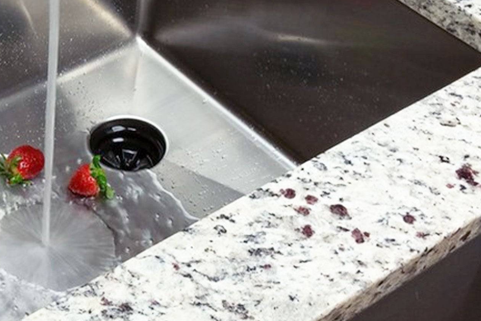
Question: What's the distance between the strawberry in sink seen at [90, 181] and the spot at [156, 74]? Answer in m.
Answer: about 0.18 m

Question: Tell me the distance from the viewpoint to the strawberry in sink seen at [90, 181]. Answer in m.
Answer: about 1.47 m

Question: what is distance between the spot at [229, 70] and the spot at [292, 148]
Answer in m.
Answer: about 0.11 m

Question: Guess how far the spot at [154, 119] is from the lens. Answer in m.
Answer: about 1.56 m

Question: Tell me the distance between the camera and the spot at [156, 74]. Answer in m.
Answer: about 1.60 m

